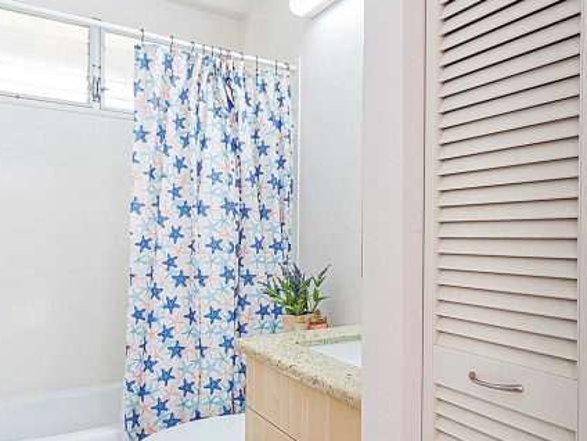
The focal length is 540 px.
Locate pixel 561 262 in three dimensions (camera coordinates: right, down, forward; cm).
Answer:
(39, 6, 73)

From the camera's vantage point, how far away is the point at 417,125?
102 cm

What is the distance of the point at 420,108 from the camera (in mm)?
1024

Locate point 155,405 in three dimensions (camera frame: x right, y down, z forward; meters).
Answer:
(-0.60, 0.83, 2.55)

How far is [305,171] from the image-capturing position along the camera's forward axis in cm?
288

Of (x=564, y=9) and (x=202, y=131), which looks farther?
(x=202, y=131)

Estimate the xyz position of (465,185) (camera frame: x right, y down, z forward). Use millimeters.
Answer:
(303, -63, 913)

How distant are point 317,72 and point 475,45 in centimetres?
189

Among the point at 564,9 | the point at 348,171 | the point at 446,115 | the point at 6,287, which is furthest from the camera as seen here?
the point at 6,287

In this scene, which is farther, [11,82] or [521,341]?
[11,82]

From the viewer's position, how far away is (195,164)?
2.70m

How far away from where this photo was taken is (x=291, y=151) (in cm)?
291

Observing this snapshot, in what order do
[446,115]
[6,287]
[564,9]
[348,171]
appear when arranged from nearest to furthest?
[564,9] < [446,115] < [348,171] < [6,287]

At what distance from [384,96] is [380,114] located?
0.12 ft

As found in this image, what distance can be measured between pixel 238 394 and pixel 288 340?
97 cm

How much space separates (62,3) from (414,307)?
9.64 feet

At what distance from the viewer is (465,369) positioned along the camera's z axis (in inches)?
35.1

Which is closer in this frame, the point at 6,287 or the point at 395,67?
the point at 395,67

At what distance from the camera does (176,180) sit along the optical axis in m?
2.65

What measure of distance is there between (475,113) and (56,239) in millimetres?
2783

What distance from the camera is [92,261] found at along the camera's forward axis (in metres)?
3.26

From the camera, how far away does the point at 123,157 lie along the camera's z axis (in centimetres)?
335

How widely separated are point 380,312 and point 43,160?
2606 mm
